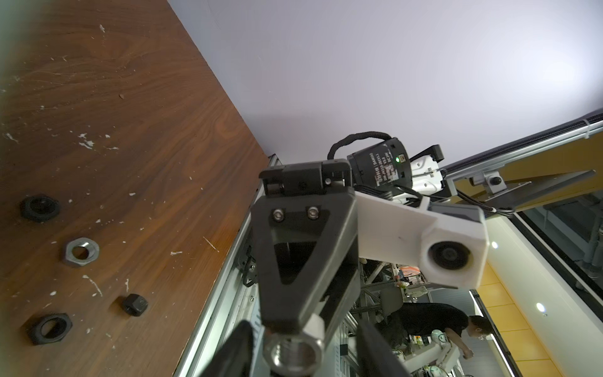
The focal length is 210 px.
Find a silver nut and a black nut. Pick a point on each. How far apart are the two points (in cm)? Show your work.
Silver nut: pixel (84, 242), depth ~ 20.7 cm
Black nut: pixel (135, 304), depth ~ 22.1 cm
Gap across the image ~ 7.3 cm
Depth gap = 22.1 - 20.7 = 1.4 cm
Distance = sqrt(gap across the image**2 + depth gap**2) = sqrt(7.3**2 + 1.4**2) = 7.4 cm
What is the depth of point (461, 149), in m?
0.576
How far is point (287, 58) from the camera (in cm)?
50.6
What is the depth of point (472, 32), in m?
0.440
